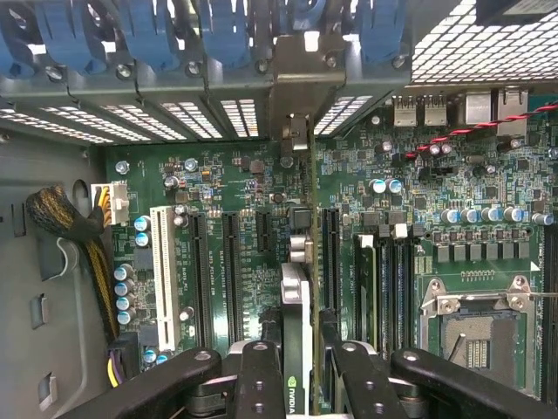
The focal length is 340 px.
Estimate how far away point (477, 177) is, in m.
0.214
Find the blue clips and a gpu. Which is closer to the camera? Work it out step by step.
Blue clips: at (222, 36), depth ≈ 8.8 cm
Gpu: at (296, 350), depth ≈ 13.6 cm
Comparison: 8.8 < 13.6
Answer: blue clips
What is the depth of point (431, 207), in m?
0.215
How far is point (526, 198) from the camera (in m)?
0.217
